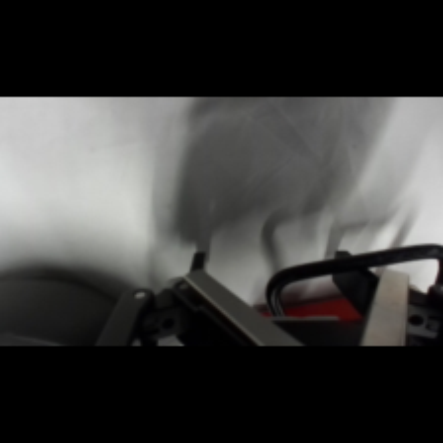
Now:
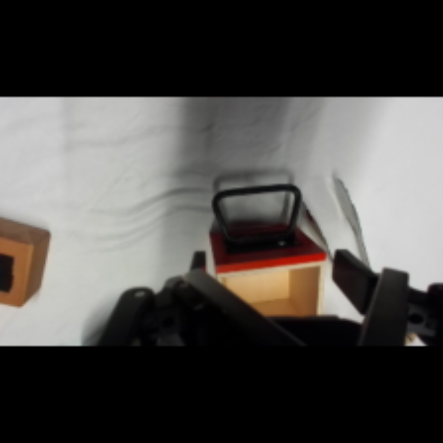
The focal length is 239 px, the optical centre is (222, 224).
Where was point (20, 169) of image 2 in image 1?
out of view
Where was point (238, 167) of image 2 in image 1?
out of view
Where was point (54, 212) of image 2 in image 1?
out of view
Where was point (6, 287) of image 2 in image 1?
out of view
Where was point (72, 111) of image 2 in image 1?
out of view
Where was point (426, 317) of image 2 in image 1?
on the gripper
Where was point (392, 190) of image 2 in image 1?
out of view
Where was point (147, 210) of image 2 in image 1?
out of view
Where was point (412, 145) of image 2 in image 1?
out of view
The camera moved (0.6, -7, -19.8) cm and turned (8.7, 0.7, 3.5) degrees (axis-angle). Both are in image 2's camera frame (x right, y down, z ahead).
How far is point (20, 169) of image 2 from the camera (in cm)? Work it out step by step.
Match in image 1: out of view, so can't triangulate
Depth ≈ 26.9 cm
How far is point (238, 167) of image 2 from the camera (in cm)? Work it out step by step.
Match in image 1: out of view, so can't triangulate
Depth ≈ 30.0 cm
